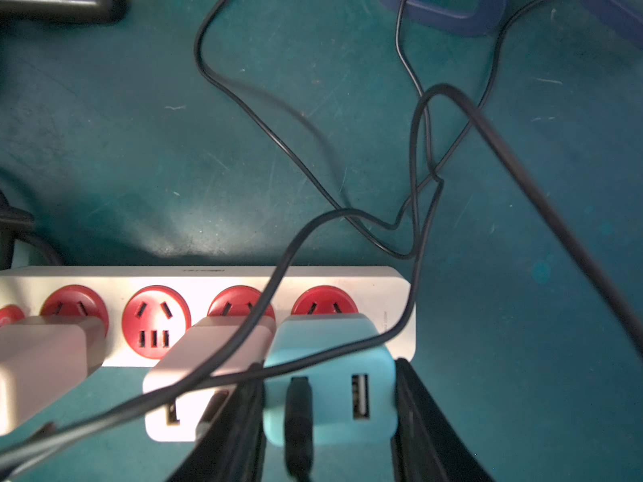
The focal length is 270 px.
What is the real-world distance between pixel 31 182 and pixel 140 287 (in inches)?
4.60

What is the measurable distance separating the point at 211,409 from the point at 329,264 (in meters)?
0.102

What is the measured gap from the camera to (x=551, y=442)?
6.97 inches

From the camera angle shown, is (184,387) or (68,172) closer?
(184,387)

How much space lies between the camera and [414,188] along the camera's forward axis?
0.170m

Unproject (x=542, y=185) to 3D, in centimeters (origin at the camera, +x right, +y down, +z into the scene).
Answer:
(13.8, -3.2, 16.9)

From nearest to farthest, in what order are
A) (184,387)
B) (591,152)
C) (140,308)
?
(184,387) → (140,308) → (591,152)

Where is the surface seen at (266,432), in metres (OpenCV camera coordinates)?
(-0.016, 0.051, 0.081)

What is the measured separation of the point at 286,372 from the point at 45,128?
0.222m

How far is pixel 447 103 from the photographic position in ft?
0.546

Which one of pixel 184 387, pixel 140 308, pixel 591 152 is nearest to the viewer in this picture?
pixel 184 387

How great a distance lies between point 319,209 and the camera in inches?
6.76

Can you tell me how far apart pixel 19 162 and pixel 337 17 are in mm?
227

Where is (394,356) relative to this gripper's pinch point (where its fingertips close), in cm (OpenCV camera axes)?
(3.5, 1.1, 5.2)

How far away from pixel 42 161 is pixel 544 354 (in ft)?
1.127

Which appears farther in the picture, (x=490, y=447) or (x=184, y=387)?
(x=490, y=447)

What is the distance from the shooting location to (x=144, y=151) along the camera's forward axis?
17.2 cm

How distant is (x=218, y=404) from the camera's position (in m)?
0.088

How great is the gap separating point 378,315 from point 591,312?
14.0cm

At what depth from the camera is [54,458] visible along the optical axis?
187 mm

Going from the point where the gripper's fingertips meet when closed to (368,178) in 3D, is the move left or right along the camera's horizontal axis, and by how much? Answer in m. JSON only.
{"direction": "right", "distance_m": 0.025}

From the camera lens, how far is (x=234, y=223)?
0.174 metres

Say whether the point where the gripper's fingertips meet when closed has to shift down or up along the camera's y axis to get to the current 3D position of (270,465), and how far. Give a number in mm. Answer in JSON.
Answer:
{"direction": "down", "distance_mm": 90}

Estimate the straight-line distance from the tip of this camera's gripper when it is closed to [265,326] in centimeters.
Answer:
4.8

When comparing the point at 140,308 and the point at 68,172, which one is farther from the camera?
the point at 68,172

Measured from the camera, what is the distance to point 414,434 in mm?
71

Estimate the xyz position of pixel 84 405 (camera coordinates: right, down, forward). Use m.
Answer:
(-0.159, 0.102, 0.185)
